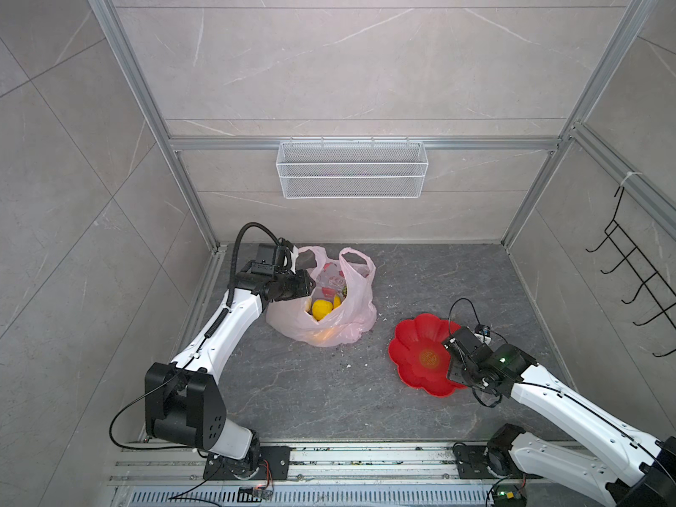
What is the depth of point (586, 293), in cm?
87.9
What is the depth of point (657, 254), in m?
0.684
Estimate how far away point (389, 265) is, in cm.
116.2
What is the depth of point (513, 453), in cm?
62.4
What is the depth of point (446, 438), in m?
0.791
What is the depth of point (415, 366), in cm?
90.6
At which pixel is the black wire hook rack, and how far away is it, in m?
(644, 275), 0.713 m
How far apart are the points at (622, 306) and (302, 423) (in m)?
0.834
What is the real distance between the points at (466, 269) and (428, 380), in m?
0.473
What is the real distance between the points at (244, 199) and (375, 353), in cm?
70.5
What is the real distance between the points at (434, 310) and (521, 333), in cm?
28.0
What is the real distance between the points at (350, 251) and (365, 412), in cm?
45.2
